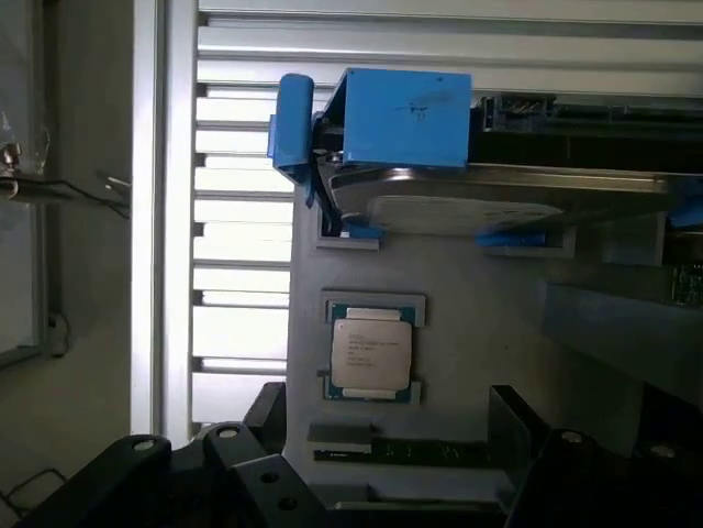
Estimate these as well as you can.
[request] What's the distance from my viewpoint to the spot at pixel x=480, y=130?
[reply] 3.7 inches
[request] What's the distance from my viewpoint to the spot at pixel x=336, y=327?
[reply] 9.2 inches
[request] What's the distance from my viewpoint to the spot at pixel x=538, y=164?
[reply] 3.7 inches
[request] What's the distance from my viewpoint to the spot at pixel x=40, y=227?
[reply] 39.3 inches
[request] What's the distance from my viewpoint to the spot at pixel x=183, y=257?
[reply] 10.0 inches
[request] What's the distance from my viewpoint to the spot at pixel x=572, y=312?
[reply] 8.3 inches
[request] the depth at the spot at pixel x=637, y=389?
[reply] 9.2 inches
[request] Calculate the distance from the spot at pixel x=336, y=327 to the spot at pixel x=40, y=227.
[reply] 41.6 inches
